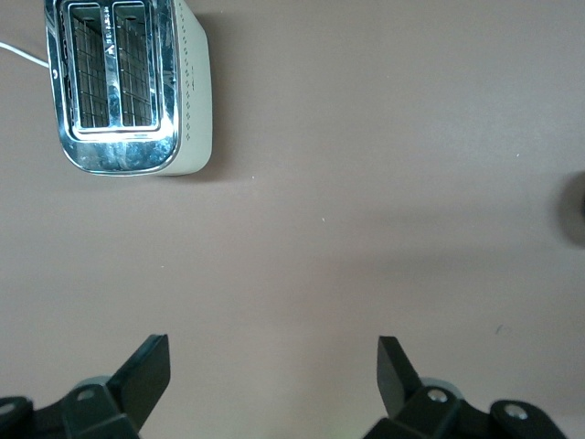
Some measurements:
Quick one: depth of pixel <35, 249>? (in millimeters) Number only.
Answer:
628
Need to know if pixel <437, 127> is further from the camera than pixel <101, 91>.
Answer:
yes
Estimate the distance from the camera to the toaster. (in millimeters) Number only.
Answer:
435
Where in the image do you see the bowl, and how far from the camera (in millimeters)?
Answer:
no bowl visible
